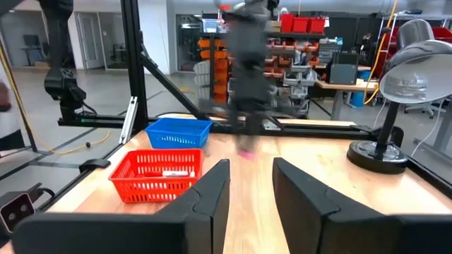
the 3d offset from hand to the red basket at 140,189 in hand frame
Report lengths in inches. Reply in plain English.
To get to the red basket at 140,189: 6 inches to the left, 7 inches down and 9 inches forward.
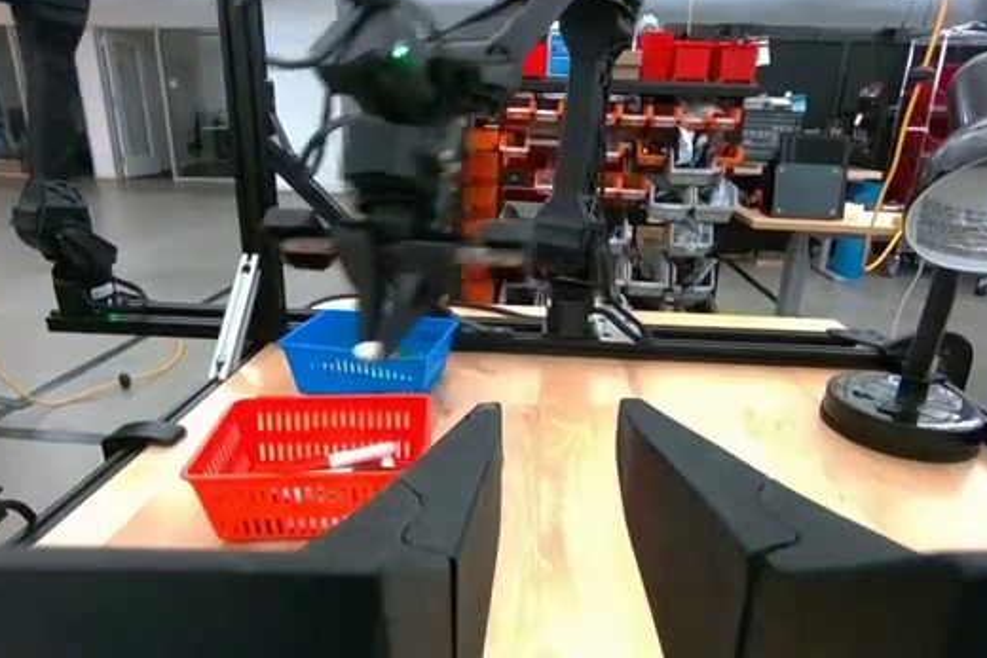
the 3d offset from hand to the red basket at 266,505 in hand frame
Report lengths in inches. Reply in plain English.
To get to the red basket at 266,505: 6 inches to the left, 7 inches down and 9 inches forward.
